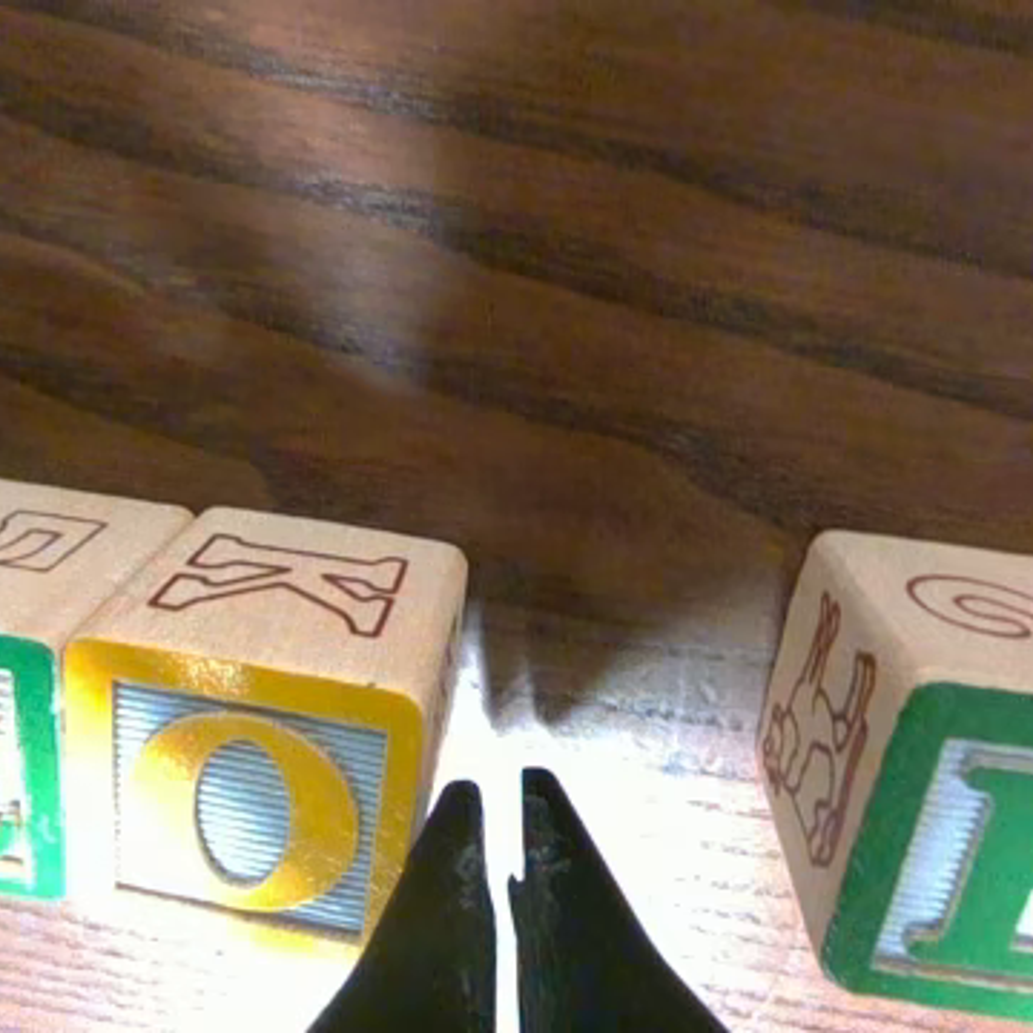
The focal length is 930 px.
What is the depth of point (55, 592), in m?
0.081
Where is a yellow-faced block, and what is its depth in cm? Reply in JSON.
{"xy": [259, 664], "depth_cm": 7.4}
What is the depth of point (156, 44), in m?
0.086
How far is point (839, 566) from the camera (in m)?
0.086
